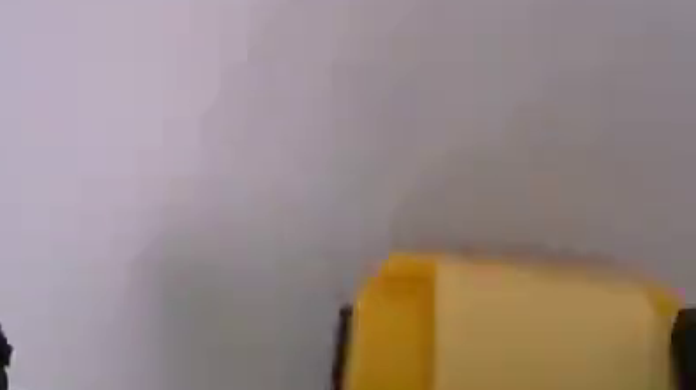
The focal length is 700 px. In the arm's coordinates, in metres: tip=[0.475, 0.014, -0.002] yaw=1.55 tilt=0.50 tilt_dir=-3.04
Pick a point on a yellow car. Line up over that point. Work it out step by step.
Yellow car: pixel (499, 389)
Spot straight below the gripper: (352, 292)
Error right in the image ≈ 0.021 m
Error up in the image ≈ -0.003 m
Image right, in the arm's axes = (cos(yaw), sin(yaw)) = (cos(1.55), sin(1.55)) = (0.021, 1.000)
Image up, in the arm's axes = (-sin(yaw), cos(yaw)) = (-1.000, 0.021)
Move = error right * image right + error up * image up = 0.021 * (0.021, 1.000) + (-0.003) * (-1.000, 0.021) = (0.003, 0.021) m
Target = tip + move = (0.475, 0.014) + (0.003, 0.021) = (0.478, 0.035) m
Distance to move = sqrt(0.003^2 + 0.021^2) = 0.021 m
Lined up already (within 0.02 m)? 0.021 >= 0.02, so no
